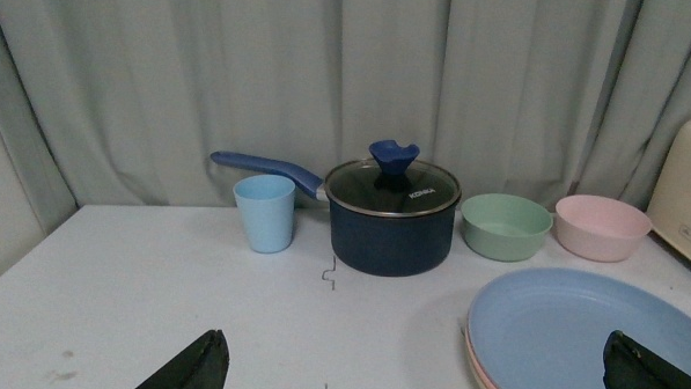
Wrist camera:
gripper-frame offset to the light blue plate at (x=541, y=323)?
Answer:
0.173 m to the right / 0.243 m down / 0.287 m forward
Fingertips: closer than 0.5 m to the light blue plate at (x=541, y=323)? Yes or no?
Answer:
yes
